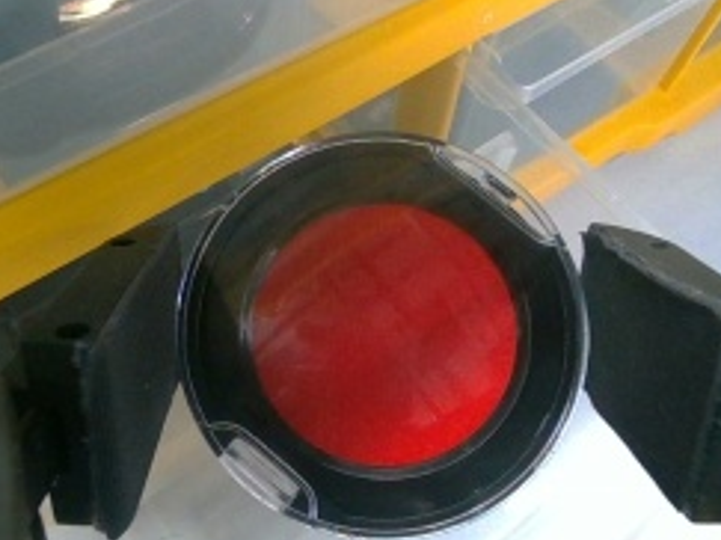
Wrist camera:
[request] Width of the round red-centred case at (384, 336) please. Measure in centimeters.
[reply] Somewhere near 5.6 cm.
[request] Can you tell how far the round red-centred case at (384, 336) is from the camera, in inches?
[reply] Roughly 3.5 in from the viewpoint.
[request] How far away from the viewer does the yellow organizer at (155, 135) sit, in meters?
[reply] Looks like 0.105 m.
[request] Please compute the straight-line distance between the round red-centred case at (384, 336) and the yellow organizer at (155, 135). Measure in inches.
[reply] They're about 2.0 in apart.
